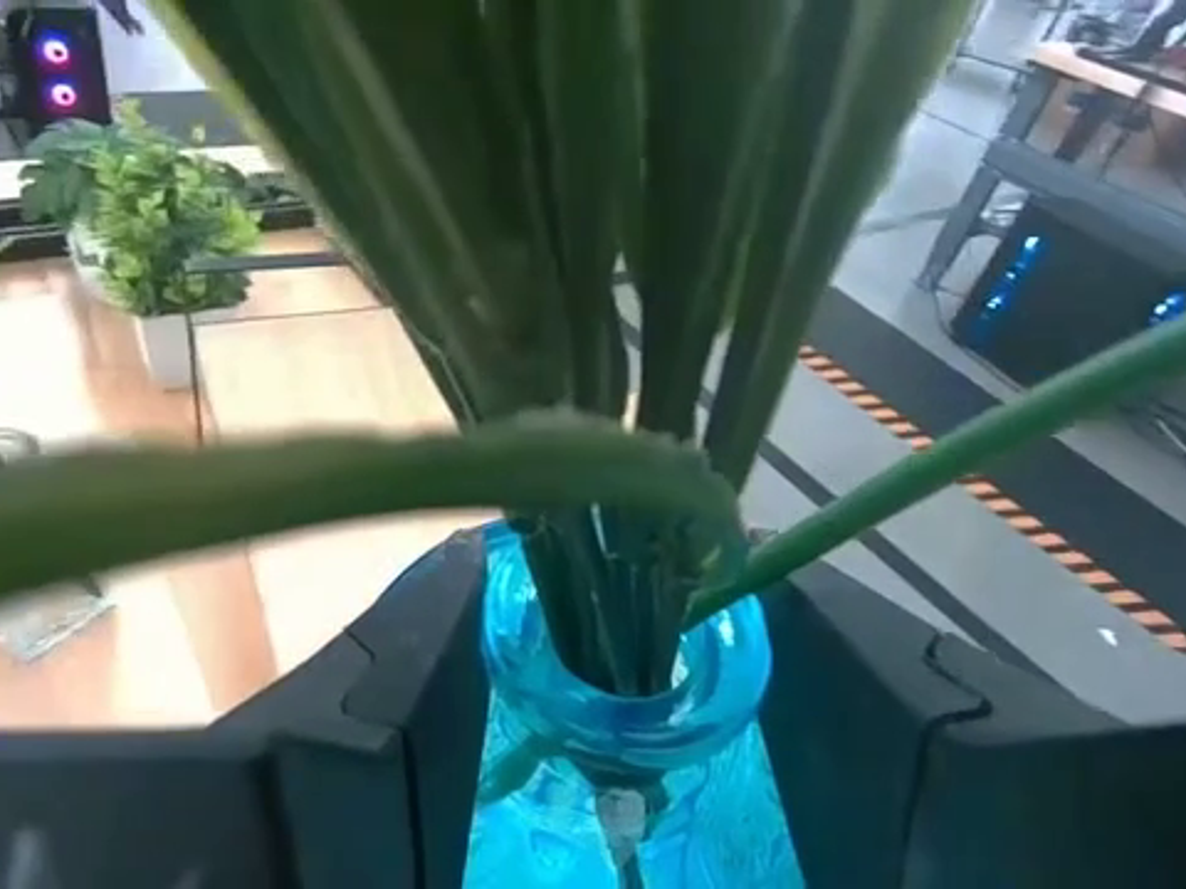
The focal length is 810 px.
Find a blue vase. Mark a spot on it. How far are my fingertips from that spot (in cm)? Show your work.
Where the fingertips would meet: pixel (599, 581), depth ≈ 10.9 cm
Blue vase: pixel (678, 806), depth ≈ 8.9 cm
Ahead = object depth − fingertip depth = 8.9 − 10.9 = -2.0 cm
Right of the fingertips ≈ 0.7 cm
Down from the fingertips ≈ 2.2 cm
Total distance = √(ahead² + right² + down²) = √((-2.0)² + 0.7² + 2.2²) = 3.1 cm
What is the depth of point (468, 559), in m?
0.094
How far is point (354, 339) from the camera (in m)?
0.394
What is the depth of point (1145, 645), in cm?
187.9
